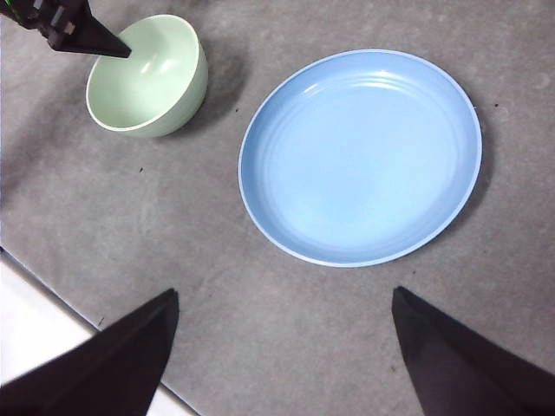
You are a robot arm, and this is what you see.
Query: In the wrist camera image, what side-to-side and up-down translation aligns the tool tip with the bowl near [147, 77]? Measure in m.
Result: Correction is 0.158 m left and 0.047 m up.
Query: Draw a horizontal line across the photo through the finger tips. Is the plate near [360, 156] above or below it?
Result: In the photo, the plate near [360, 156] is above the finger tips.
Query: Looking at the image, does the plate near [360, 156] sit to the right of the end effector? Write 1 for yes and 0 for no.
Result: 1
